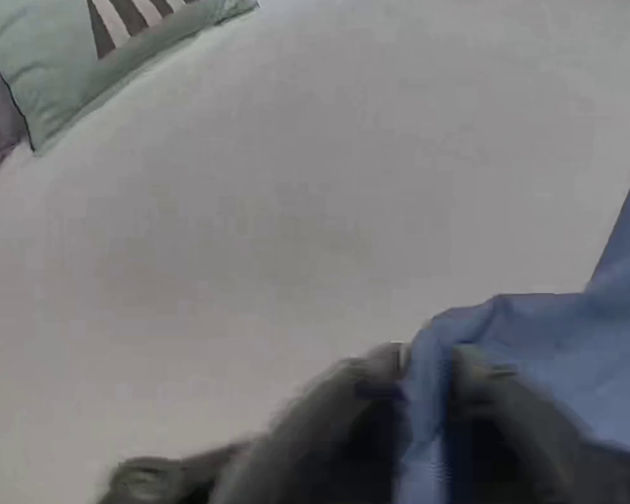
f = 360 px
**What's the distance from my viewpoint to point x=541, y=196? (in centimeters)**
roughly 15.5 centimeters

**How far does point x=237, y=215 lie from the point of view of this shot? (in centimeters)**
roughly 20.3 centimeters

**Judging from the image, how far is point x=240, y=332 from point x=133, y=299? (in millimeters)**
roughly 72 millimeters

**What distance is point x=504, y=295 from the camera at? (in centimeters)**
roughly 13.5 centimeters

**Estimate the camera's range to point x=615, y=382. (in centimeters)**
roughly 10.7 centimeters

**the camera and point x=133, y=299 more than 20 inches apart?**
no

